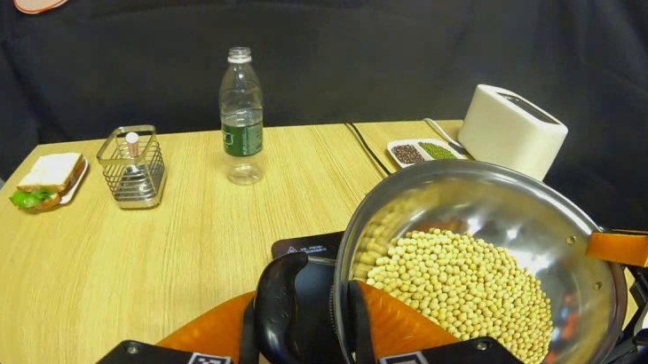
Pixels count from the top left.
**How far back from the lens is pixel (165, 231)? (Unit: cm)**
About 34 centimeters.

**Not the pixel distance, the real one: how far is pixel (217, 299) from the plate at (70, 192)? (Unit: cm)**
About 33 centimeters.

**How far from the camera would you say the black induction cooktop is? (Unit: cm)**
About 29 centimeters.

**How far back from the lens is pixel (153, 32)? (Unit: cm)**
About 45 centimeters.

